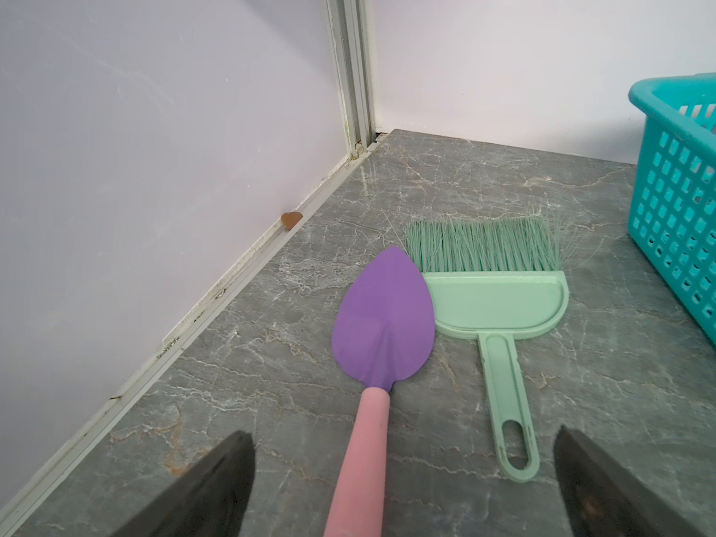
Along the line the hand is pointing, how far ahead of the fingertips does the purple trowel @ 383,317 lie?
~12.5 centimeters.
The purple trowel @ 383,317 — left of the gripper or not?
Yes.
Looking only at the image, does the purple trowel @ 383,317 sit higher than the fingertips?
Yes.
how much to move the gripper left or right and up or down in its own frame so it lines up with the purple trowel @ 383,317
1.0 centimeters to the left / 4.0 centimeters down.
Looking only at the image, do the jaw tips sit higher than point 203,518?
Yes.
